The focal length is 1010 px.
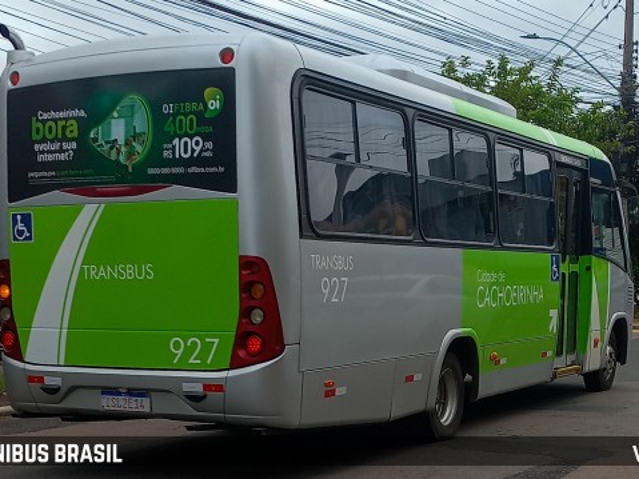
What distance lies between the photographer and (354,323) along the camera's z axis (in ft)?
25.9

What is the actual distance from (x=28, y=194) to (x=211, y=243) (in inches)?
70.0

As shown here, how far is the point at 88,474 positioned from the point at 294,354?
88.7 inches

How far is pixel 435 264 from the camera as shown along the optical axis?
9.15 meters

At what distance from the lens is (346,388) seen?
25.5 feet

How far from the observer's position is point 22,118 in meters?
8.07

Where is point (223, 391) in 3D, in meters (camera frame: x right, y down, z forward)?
(-0.66, 1.05, 7.00)

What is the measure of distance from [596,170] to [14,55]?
8.25m

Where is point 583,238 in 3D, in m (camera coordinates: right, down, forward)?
(3.43, -0.02, 13.03)

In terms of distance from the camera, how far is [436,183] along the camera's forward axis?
931 centimetres

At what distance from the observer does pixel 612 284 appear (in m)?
13.8

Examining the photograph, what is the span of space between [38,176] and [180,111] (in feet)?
4.68

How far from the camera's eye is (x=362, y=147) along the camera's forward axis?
322 inches

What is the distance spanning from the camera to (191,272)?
23.8 ft

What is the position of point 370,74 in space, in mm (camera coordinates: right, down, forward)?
(428, -1395, 8499)

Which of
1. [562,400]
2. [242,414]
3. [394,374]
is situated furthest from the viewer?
[562,400]

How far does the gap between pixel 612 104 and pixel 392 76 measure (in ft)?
72.3

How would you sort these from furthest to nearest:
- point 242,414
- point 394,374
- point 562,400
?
1. point 562,400
2. point 394,374
3. point 242,414

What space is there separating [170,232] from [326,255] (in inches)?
45.9

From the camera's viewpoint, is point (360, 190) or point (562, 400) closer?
point (360, 190)

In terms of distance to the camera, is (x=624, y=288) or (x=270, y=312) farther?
(x=624, y=288)

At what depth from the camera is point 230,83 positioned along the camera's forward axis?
7188 millimetres

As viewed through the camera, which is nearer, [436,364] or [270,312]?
[270,312]
